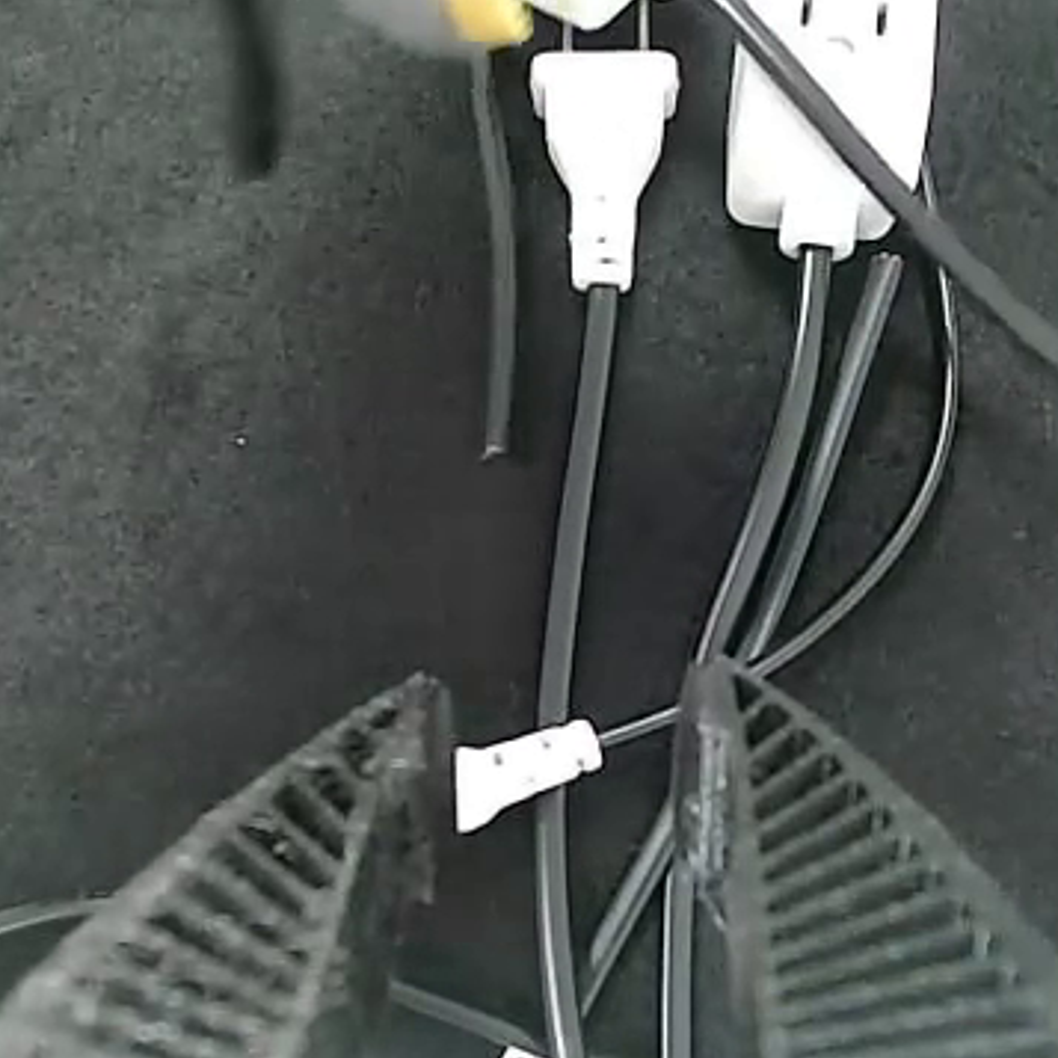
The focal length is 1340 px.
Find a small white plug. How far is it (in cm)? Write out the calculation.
Pixel: (603, 102)
Edges: (604, 51), (604, 283)
Size in the image = 283 - 51 = 232 px
Real size ~ 3.7 cm
Distance = focal length * real size / size in the image = 1340 * 3.7 / 232 = 21.4 cm
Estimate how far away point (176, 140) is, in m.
0.222
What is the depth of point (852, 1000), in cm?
9.2
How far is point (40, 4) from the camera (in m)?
0.227
